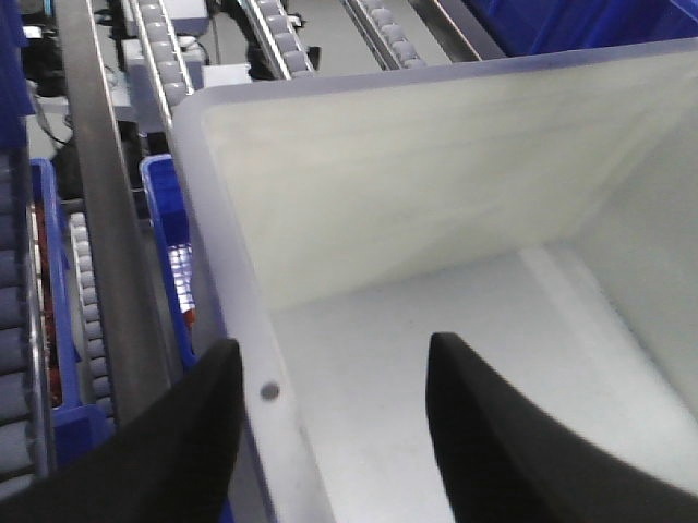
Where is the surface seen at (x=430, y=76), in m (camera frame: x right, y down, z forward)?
(0.048, -0.084, 0.286)

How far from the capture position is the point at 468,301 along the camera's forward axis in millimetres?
466

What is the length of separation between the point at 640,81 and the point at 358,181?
0.196m

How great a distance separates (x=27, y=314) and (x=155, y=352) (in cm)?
12.9

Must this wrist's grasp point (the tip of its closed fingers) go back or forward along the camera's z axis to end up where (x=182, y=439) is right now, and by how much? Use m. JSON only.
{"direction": "back", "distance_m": 0.043}

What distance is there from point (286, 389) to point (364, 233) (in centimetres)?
22.1

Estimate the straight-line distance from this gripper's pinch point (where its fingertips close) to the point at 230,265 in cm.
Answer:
8.8

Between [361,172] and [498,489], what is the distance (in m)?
0.252

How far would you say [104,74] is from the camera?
53.2 centimetres

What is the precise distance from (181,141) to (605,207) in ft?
1.286

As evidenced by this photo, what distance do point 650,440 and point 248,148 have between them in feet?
1.250

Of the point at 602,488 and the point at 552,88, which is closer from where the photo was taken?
the point at 602,488

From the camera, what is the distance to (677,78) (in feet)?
1.197

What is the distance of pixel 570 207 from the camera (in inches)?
18.61

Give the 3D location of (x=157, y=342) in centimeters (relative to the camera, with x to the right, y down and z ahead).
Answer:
(-12.2, 7.2, 36.6)

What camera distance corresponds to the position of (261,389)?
0.544 ft

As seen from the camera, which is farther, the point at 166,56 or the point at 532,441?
the point at 166,56

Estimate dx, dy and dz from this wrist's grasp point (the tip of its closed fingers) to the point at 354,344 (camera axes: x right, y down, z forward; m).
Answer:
(0.013, 0.055, 0.306)

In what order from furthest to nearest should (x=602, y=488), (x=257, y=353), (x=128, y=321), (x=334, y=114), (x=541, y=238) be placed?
1. (x=541, y=238)
2. (x=128, y=321)
3. (x=334, y=114)
4. (x=257, y=353)
5. (x=602, y=488)

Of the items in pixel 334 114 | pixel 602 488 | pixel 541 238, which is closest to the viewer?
pixel 602 488

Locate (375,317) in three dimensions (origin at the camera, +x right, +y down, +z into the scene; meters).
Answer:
(0.031, 0.067, 0.444)

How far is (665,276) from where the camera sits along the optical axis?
438 mm

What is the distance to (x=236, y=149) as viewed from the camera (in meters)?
0.260

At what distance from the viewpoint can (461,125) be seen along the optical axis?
0.322m

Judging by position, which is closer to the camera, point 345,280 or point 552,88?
point 552,88

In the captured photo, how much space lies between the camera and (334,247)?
1.255ft

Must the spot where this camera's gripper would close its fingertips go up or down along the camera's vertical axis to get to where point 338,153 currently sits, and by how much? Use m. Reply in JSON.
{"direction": "up", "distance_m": 0.076}
